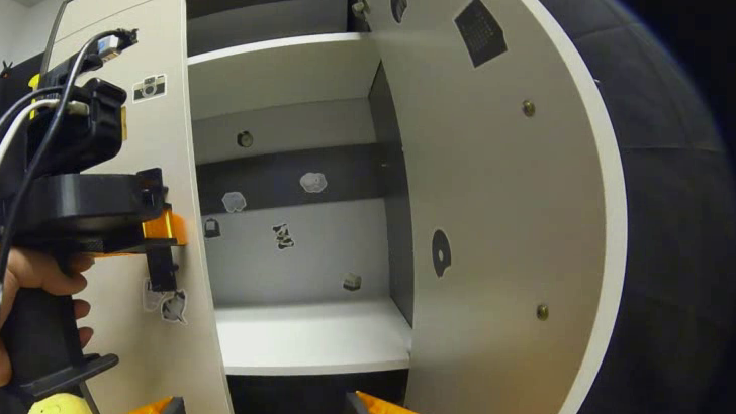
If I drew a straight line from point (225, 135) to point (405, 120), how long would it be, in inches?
16.2 inches.
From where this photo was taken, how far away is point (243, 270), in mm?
579 millimetres.
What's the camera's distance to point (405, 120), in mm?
323 millimetres.
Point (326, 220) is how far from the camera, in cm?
60.0 centimetres.
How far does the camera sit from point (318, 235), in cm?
59.8 centimetres.
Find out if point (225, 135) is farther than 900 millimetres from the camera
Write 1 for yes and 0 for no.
0
